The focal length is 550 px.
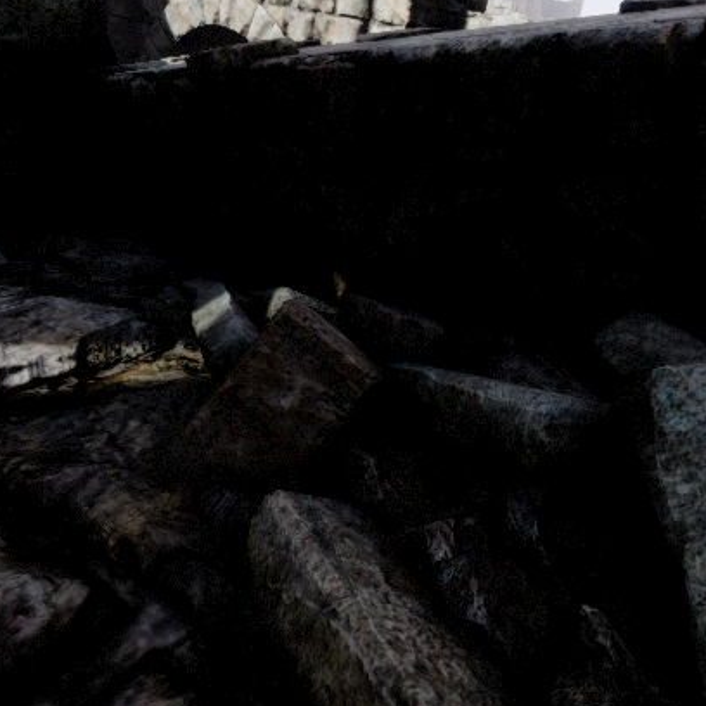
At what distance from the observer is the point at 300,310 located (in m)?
1.48

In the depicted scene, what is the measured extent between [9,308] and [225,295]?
0.88 metres

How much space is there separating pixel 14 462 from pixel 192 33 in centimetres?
887

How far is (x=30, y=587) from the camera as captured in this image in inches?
47.1

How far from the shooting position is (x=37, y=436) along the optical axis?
1.65 meters

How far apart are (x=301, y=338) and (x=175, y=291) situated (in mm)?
1513

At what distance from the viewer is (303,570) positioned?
1.01 meters

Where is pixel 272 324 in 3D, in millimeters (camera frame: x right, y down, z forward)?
(-205, -72, 1497)

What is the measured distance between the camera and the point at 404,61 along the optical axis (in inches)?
64.6

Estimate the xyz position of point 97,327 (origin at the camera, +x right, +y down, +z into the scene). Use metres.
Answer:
(-1.00, -0.09, 2.31)

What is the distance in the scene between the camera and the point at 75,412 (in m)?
1.78

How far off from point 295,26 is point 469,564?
8.11 meters

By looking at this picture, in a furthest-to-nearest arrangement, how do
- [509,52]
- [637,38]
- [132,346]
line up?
[132,346] → [509,52] → [637,38]

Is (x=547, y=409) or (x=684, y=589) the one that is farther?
(x=547, y=409)

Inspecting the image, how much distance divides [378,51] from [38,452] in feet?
5.00

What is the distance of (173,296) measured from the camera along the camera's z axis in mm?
2713

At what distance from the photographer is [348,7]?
6.87 meters

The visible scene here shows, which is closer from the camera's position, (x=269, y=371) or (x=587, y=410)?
(x=587, y=410)

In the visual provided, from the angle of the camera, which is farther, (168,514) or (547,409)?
(168,514)

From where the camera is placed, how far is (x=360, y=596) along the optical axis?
0.95 metres

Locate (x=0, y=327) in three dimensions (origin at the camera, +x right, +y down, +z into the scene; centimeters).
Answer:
(-129, -9, 220)

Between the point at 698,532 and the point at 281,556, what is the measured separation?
73 centimetres

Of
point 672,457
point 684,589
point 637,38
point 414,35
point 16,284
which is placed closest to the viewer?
point 684,589
